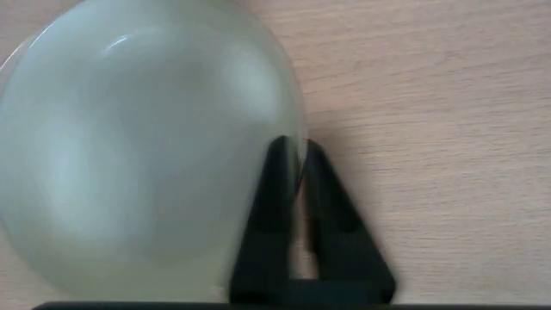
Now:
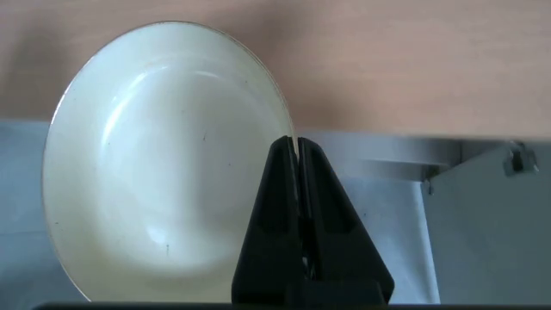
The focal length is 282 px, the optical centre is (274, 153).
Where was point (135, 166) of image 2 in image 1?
out of view
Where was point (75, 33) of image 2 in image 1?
out of view
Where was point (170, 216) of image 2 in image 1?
out of view
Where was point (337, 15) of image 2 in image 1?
[309, 90]
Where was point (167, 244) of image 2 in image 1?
out of view
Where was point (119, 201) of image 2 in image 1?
out of view
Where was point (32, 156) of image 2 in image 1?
out of view
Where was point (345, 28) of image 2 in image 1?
[326, 113]
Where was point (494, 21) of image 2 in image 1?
out of view
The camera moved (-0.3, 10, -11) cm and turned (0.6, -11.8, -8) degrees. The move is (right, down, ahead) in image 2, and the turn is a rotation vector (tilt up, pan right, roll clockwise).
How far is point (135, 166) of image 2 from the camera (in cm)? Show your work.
In image 1: out of view, so can't triangulate
Depth by eye: about 17.2 cm
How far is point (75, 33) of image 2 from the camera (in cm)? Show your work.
In image 1: out of view, so can't triangulate
Depth by eye: about 37.2 cm
